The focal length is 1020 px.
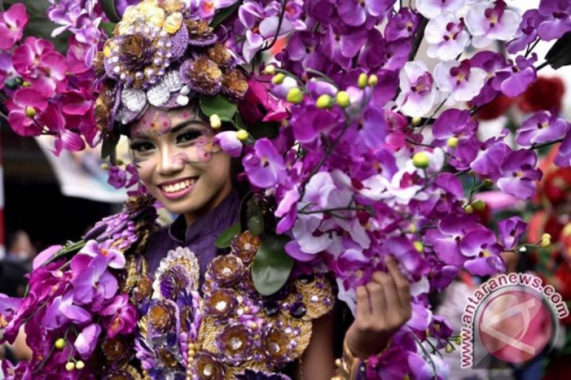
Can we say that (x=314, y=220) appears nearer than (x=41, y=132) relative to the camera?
Yes

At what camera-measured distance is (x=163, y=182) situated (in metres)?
2.16

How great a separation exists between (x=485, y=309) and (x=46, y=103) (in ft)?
3.68

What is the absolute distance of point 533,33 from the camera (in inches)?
82.3

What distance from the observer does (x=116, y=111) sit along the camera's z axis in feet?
7.12

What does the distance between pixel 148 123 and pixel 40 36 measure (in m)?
0.53

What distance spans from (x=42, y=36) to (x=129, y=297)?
70 centimetres

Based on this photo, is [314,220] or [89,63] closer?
[314,220]

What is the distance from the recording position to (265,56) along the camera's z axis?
3039 mm

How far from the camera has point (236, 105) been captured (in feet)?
7.02

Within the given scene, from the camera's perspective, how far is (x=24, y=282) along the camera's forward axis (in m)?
5.11

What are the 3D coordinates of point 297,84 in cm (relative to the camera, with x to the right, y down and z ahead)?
(2, -19, 181)

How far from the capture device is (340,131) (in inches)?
67.6

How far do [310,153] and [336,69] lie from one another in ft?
1.10

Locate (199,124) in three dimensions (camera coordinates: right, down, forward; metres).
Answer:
(-0.18, -0.14, 2.13)

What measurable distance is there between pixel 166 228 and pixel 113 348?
310mm

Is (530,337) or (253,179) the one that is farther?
(530,337)

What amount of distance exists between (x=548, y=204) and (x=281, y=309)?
2.98 metres

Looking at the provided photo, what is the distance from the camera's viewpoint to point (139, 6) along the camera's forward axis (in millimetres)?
2176

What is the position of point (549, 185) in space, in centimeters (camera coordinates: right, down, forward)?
(124, -2, 480)

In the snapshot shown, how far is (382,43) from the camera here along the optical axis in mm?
2088
